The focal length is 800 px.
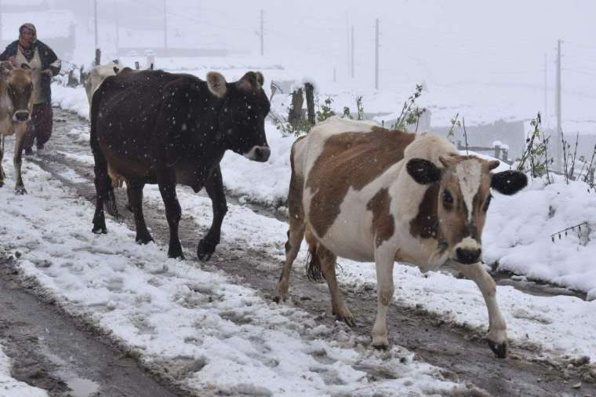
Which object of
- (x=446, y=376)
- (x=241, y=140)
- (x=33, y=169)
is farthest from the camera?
(x=33, y=169)

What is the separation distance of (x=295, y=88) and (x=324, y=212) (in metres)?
10.8

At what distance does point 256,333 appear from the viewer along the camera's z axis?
224 inches

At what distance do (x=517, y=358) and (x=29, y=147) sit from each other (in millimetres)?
11014

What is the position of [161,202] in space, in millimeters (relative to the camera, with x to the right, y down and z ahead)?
(-1824, 47, 10609)

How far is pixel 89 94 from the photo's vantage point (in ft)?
41.0

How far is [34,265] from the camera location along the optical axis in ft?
23.6

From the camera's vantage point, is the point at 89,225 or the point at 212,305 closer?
the point at 212,305

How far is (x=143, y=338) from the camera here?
5434 millimetres

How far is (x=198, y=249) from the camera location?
7.88 meters

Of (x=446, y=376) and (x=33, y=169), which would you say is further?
(x=33, y=169)

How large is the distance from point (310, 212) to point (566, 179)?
4.01 metres

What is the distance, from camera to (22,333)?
222 inches

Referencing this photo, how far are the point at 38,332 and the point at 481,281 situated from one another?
3.14 m

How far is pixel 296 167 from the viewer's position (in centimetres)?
688

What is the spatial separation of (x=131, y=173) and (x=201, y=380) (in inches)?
170

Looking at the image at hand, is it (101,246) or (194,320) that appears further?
(101,246)

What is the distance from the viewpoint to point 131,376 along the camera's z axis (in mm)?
4859

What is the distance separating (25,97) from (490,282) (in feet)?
27.3

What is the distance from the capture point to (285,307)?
6.42 m

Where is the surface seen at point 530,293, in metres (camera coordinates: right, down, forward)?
(2.14, 0.87, 7.32)

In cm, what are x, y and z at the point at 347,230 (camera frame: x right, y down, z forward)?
(36, 24, 591)

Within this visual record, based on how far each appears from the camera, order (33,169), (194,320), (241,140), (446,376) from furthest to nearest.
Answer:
1. (33,169)
2. (241,140)
3. (194,320)
4. (446,376)
